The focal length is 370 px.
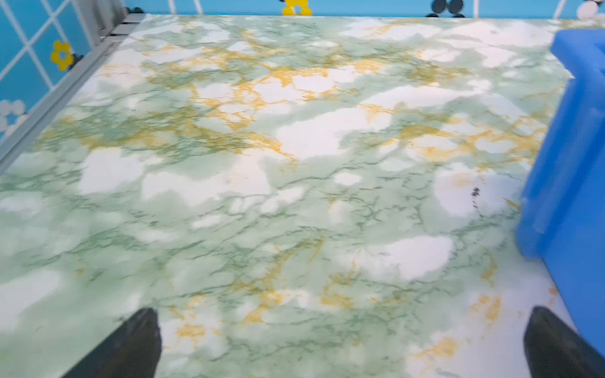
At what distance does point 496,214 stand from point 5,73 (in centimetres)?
42.4

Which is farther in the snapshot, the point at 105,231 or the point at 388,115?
the point at 388,115

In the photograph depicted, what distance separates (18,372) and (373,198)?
19.1 centimetres

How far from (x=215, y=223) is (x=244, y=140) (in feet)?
0.23

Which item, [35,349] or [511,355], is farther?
[35,349]

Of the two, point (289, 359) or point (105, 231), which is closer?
point (289, 359)

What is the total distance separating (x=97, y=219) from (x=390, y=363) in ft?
0.61

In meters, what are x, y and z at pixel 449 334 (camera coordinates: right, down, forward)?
(0.072, 0.064, 0.190)

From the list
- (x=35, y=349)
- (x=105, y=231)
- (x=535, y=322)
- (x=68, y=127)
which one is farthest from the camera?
(x=68, y=127)

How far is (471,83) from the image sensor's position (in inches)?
12.38

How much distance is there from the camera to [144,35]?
0.39 metres

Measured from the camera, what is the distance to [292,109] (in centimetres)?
30.3

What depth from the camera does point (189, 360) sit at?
0.20 meters

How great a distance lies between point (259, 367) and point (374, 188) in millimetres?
115

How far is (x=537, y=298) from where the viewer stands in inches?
7.72

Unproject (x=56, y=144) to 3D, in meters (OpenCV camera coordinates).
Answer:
(-0.177, -0.033, 0.290)

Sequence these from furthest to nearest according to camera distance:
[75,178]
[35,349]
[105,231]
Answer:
[75,178]
[105,231]
[35,349]

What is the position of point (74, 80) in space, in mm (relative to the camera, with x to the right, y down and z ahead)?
(-222, -102, 376)

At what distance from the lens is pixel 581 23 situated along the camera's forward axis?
378mm

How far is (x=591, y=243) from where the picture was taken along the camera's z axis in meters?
0.16

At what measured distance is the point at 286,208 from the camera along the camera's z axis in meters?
0.24

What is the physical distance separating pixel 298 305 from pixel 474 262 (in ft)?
0.33

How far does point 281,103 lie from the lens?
0.31 m
